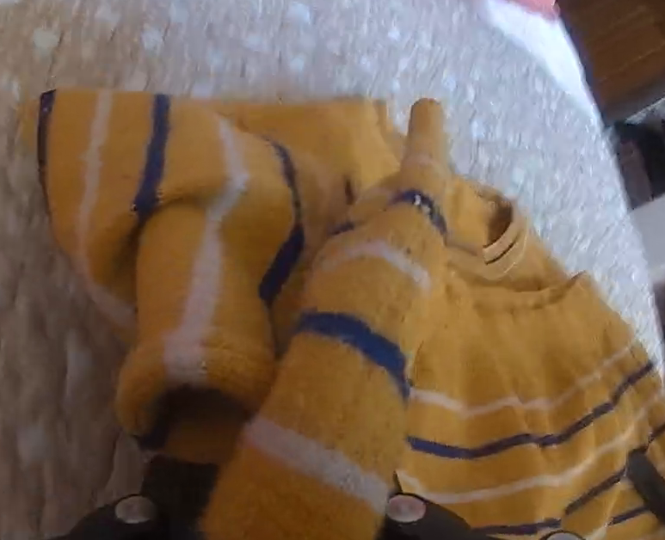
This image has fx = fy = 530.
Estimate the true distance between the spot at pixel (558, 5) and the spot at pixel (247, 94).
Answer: 3408 millimeters
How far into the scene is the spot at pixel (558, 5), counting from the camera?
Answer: 2862 millimeters
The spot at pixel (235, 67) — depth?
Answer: 259 millimeters
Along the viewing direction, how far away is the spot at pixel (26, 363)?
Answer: 147 millimeters
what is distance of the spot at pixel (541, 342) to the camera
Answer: 301 millimeters
